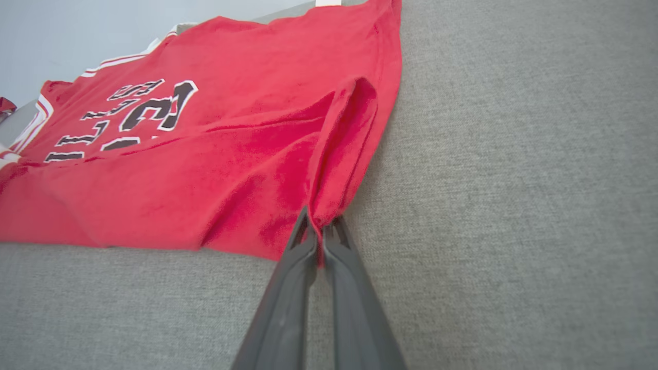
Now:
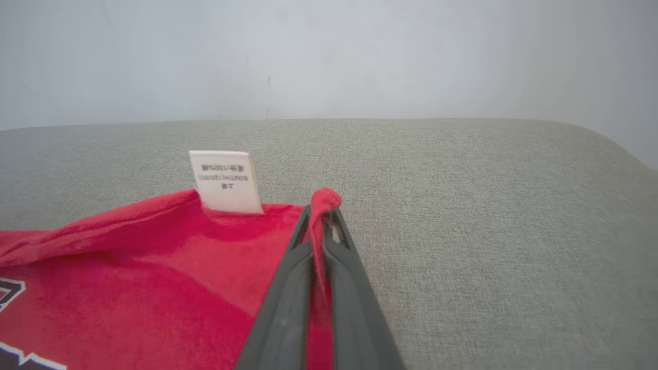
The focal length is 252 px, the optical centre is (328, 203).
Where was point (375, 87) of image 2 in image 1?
out of view
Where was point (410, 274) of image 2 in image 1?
[441, 40]
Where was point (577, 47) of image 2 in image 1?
out of view
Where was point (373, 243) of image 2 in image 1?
[403, 33]
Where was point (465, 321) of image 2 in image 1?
[495, 53]
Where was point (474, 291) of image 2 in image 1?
[500, 37]
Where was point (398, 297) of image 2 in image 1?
[432, 54]
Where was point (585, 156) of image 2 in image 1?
out of view
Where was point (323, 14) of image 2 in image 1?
out of view
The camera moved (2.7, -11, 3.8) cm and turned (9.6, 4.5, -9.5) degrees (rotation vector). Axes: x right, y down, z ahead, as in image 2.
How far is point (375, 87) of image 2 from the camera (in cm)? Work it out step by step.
Match in image 1: out of view, so can't triangulate
Estimated depth ≈ 42.6 cm
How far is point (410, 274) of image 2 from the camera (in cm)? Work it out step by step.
Match in image 1: (441, 40)
Lens distortion: small
With the camera's turn undone = (441, 40) rotated by (-9.6, -4.5, 9.5) degrees = (429, 115)
Disparity in y = 115 - 274 = -159 px
Pixels from centre = 115 - 203 = -88 px
Depth = (focal length * move down - pixels from centre * move ahead) / disparity = (252 * (-11) - (-88) * 3.8) / (-159) = (-2772 - (-334.4)) / (-159) = -2437.6 / (-159) = 15.3 cm
